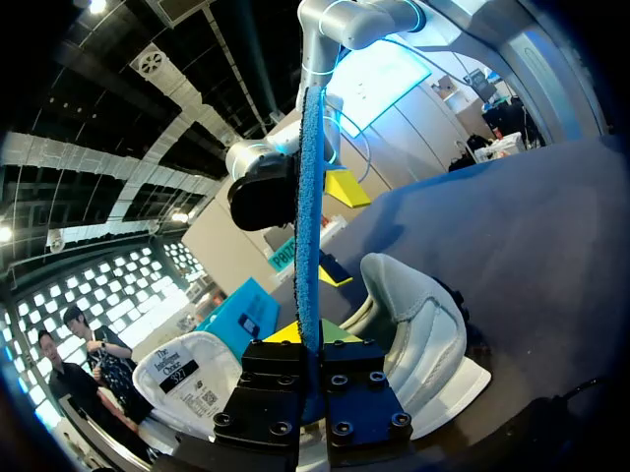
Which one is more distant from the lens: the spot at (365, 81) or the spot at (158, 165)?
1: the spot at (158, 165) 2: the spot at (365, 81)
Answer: 1
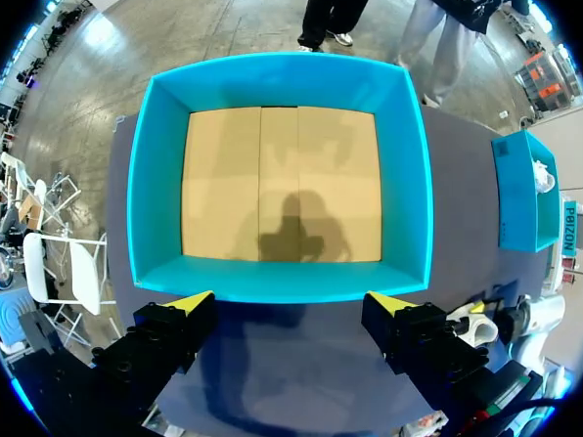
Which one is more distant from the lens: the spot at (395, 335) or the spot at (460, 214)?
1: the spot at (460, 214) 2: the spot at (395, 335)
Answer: 1
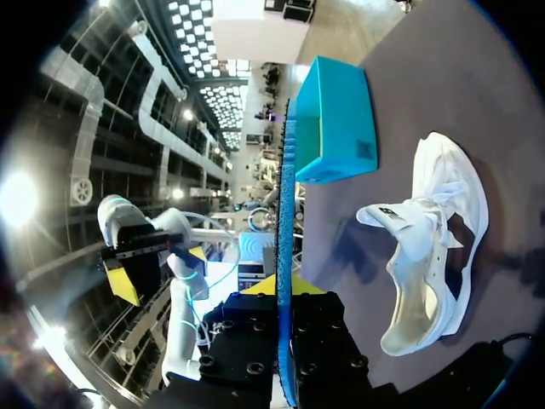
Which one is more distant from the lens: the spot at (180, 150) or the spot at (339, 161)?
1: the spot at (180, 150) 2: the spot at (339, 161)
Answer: 1
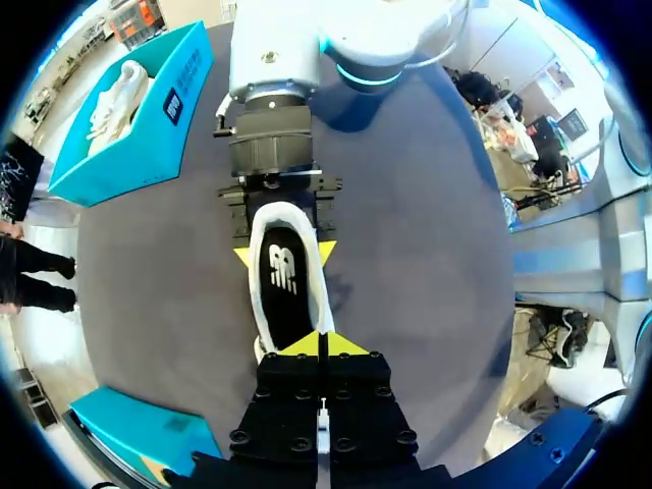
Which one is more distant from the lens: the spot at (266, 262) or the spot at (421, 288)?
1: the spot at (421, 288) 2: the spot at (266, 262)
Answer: 1
